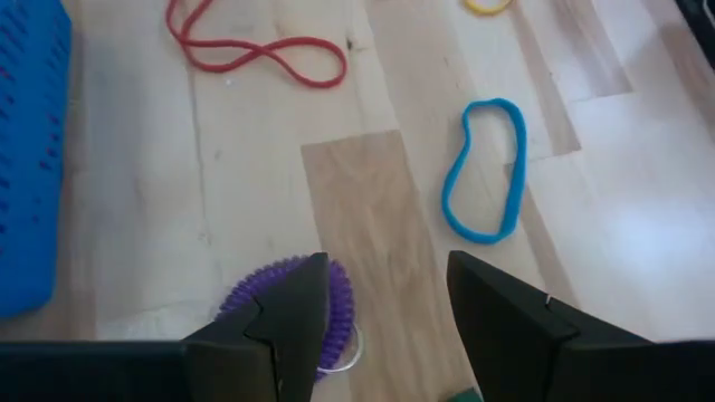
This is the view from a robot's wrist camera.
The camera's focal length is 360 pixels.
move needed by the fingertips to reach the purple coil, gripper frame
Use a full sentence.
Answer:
That's 1.6 cm to the left, 3.1 cm down and 1.9 cm forward.
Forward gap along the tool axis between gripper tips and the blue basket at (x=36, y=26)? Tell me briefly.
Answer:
Close to 4.9 cm.
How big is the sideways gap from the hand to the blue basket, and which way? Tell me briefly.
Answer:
12.9 cm to the left, more or less.
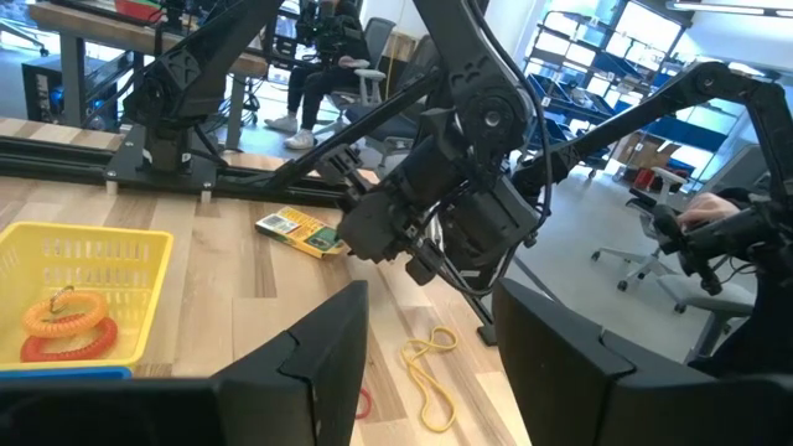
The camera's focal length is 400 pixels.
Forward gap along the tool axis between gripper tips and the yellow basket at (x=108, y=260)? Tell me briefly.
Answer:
Close to 21.8 cm.
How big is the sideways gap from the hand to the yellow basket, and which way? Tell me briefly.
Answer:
26.4 cm to the left, more or less.
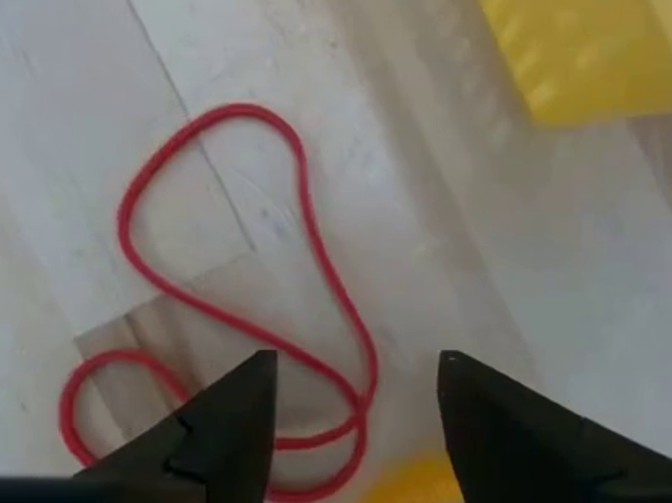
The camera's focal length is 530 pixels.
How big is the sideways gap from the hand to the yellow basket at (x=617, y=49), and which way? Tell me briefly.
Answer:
3.4 cm to the right, more or less.
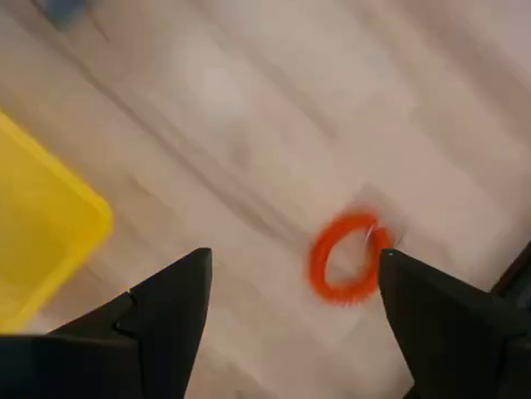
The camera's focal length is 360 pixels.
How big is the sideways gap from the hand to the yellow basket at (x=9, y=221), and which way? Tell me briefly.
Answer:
14.4 cm to the left, more or less.
